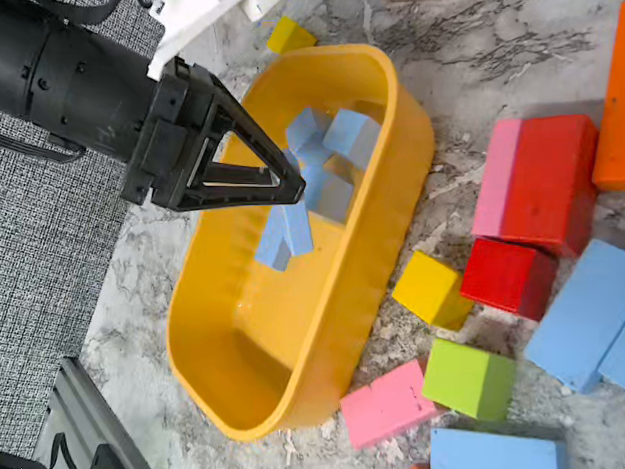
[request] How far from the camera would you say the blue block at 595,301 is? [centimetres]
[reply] About 21.9 centimetres from the camera.
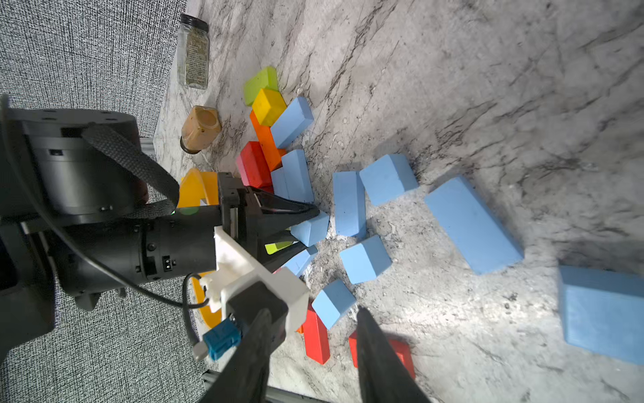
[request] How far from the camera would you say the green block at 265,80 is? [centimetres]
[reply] About 29.6 centimetres from the camera.
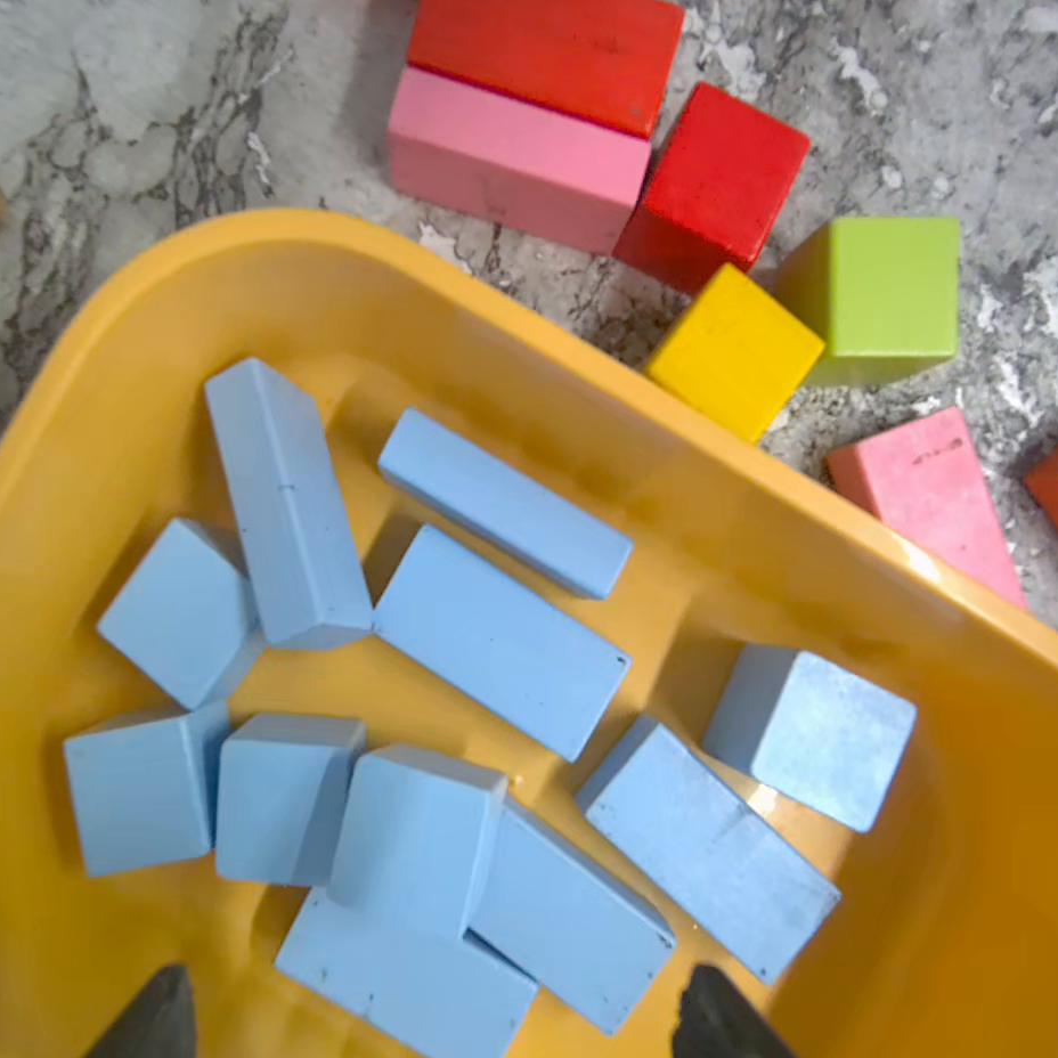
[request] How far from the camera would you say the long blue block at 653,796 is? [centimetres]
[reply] About 18.3 centimetres from the camera.
